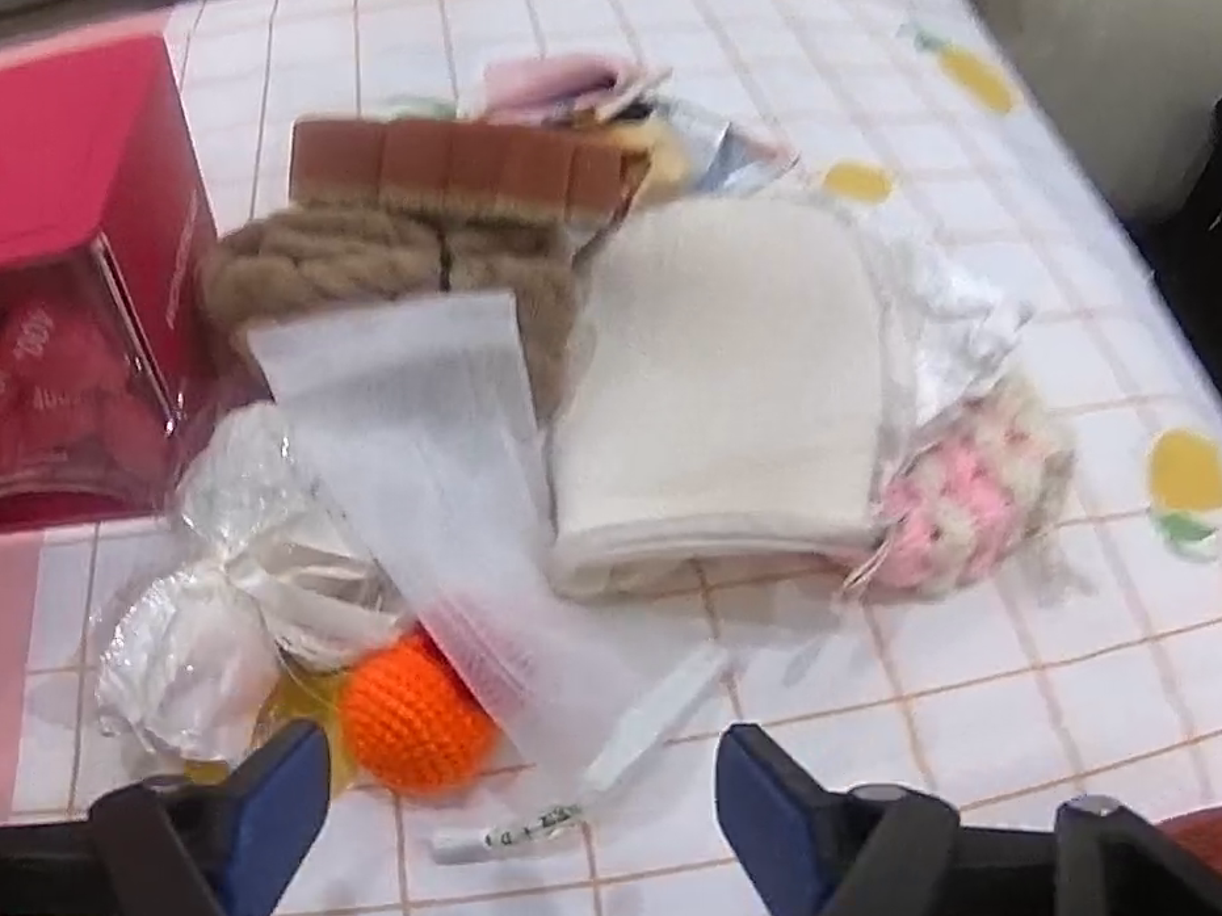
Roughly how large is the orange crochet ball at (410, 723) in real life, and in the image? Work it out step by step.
True size ≈ 4.0 cm
Edges: (362, 660), (457, 786)
Size in the image = √((457 − 362)² + (786 − 660)²) = 158 px
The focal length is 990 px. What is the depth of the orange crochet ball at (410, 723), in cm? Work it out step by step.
Distance from the camera = focal length × true size ÷ size in the image = 990 × 4.0 ÷ 158 = 25.1 cm
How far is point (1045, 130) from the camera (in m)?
0.489
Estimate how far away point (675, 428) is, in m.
0.285
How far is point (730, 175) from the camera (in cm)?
36.9
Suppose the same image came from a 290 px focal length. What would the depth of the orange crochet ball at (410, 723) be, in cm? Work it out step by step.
Distance from the camera = focal length × true size ÷ size in the image = 290 × 4.0 ÷ 158 = 7.3 cm
